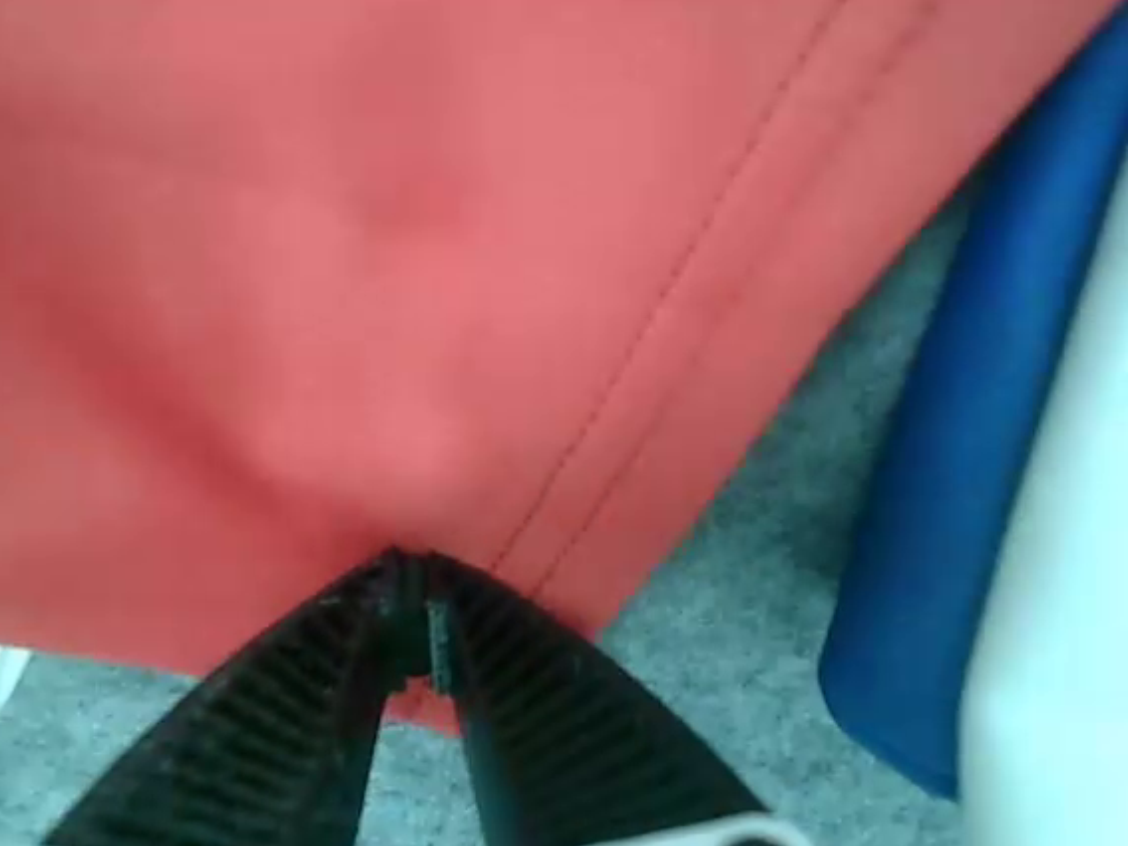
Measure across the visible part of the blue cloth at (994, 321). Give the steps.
True size: about 7.7 cm
Opposite edges: (880, 755), (1059, 78)
Apparent size = sqrt((1059 - 880)^2 + (755 - 78)^2) = 700 px
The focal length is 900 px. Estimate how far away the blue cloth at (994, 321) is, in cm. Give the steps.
Depth = focal length * true size / apparent size = 900 * 7.7 / 700 = 9.9 cm
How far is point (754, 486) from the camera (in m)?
0.123
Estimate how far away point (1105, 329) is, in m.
0.085
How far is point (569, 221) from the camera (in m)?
0.104
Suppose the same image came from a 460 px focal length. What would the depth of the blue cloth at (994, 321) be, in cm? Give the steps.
Depth = focal length * true size / apparent size = 460 * 7.7 / 700 = 5.1 cm
